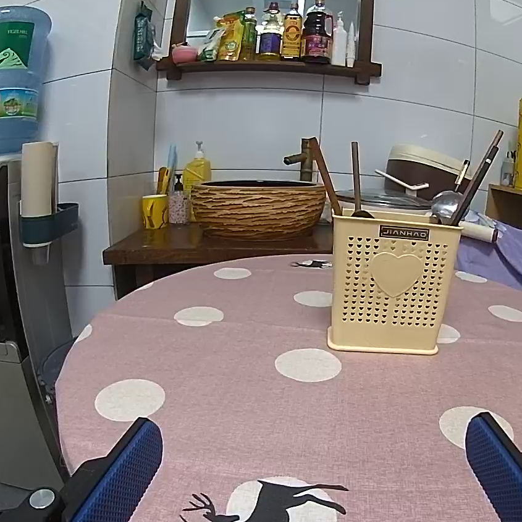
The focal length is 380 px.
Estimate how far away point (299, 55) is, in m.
1.04
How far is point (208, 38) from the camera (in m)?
0.99
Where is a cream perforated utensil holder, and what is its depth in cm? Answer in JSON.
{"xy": [393, 269], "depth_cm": 39.7}
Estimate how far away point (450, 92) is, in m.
1.21
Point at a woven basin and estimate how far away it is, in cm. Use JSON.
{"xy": [241, 210], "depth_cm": 89.1}
